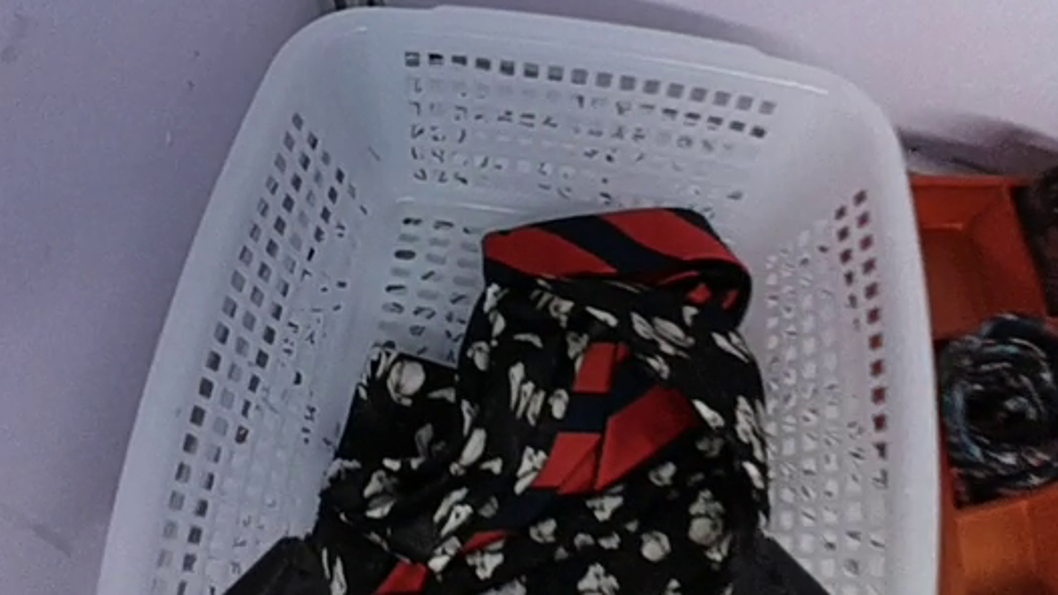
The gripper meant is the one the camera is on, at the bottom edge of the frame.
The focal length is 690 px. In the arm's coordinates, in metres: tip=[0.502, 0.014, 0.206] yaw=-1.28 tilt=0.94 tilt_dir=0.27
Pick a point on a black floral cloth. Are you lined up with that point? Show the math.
Black floral cloth: pixel (541, 507)
Where the gripper would land, going straight down: (517, 568)
Gap right in the picture ≈ 0.010 m
Gap up in the picture ≈ 0.026 m
Picture right, in the arm's axes = (cos(yaw), sin(yaw)) = (cos(-1.28), sin(-1.28)) = (0.287, -0.958)
Picture up, in the arm's axes = (-sin(yaw), cos(yaw)) = (0.958, 0.287)
Move = gap right * picture right + gap up * picture up = 0.010 * (0.287, -0.958) + 0.026 * (0.958, 0.287) = (0.028, -0.002) m
Target = tip + move = (0.502, 0.014) + (0.028, -0.002) = (0.530, 0.012) m
Length of the move = sqrt(0.028^2 + (-0.002)^2) = 0.028 m
Lined up (within 0.02 m)? 0.028 >= 0.02, so no
